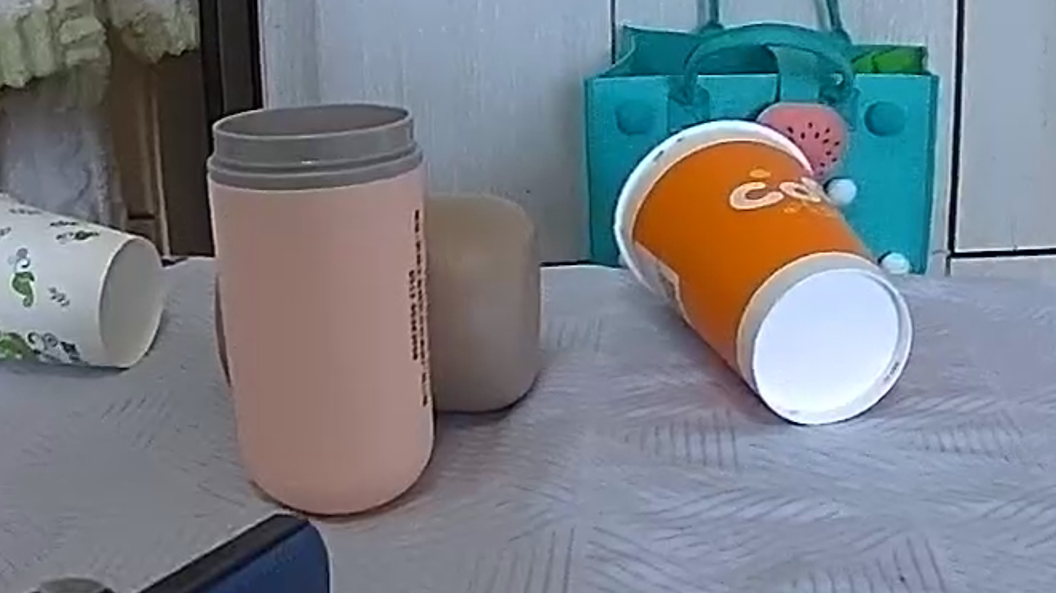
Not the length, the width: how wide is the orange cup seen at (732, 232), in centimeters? Somewhere near 6.7 centimeters.
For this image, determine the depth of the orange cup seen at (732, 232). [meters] About 0.430 meters from the camera.
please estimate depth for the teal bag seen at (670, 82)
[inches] That's 37.9 inches.
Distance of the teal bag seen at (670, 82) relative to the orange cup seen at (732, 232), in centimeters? The distance is about 55.1 centimeters.
